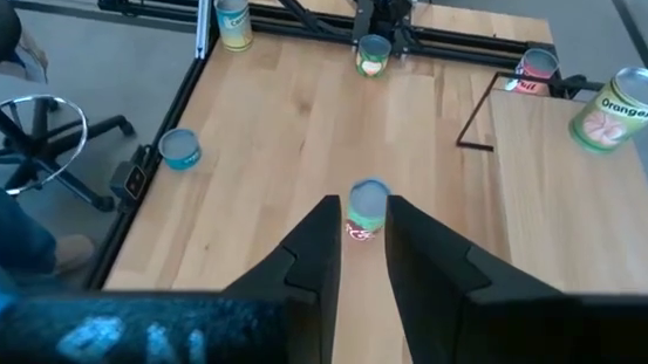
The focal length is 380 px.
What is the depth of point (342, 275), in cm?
55.6
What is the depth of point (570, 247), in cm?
43.7
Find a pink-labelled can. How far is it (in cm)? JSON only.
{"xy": [539, 63], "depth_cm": 72.9}
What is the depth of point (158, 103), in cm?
176.0
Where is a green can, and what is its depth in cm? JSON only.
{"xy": [633, 98], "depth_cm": 44.7}
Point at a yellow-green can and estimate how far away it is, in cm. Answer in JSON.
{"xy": [230, 2], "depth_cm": 74.1}
